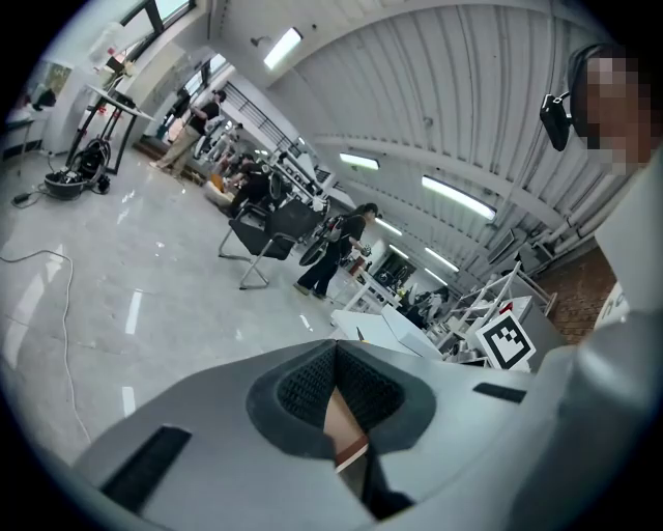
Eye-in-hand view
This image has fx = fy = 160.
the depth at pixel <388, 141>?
About 2.37 meters.
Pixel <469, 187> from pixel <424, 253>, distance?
About 2.79 meters.
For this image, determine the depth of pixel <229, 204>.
About 2.49 meters.
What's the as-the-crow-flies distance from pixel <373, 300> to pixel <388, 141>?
About 2.80 meters.
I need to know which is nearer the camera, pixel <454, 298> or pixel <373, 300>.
Pixel <373, 300>.
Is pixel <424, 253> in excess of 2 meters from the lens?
Yes.
